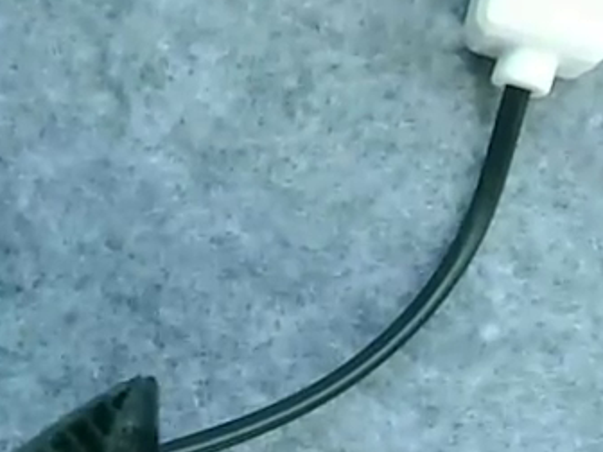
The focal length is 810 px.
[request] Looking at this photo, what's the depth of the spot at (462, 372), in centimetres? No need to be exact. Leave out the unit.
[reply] 17
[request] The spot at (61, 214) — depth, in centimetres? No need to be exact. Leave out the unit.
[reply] 16
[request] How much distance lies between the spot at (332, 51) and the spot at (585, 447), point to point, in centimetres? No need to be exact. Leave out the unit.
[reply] 10
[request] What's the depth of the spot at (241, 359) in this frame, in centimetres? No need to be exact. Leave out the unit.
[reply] 16
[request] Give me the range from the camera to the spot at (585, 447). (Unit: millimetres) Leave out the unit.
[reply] 167
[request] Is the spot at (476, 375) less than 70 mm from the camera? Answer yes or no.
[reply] no
